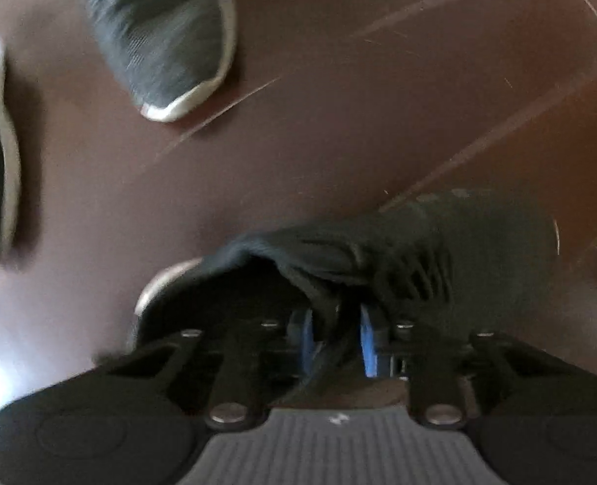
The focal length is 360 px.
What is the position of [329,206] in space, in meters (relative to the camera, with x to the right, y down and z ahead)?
(0.021, -0.024, 0.245)

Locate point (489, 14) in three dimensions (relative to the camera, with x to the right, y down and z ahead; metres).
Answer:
(0.162, -0.197, 0.234)

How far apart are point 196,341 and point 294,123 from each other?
198 mm

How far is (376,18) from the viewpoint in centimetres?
24.4

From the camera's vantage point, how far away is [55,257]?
27.2 centimetres

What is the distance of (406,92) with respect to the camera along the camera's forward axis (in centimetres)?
24.1

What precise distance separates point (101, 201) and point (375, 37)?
25.5cm

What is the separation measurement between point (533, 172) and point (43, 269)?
0.425m

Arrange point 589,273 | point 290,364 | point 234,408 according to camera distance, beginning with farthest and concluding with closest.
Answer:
point 589,273 > point 290,364 > point 234,408

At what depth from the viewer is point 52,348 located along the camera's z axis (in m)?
0.274

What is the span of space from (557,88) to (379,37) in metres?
0.160

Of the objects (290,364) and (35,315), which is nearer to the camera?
(290,364)

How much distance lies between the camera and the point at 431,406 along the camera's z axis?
56 millimetres

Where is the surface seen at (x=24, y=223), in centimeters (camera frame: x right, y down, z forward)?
(-26.9, -1.3, 27.7)

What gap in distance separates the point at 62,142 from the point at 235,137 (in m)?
0.174

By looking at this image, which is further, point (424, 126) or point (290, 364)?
point (424, 126)

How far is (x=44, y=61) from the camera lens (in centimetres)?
27.6

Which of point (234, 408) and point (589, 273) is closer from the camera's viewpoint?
point (234, 408)

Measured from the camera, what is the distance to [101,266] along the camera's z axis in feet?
0.866

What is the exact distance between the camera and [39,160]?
275 mm

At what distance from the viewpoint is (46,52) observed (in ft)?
0.904

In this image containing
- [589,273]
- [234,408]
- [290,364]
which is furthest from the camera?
[589,273]

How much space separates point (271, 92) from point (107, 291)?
0.203m
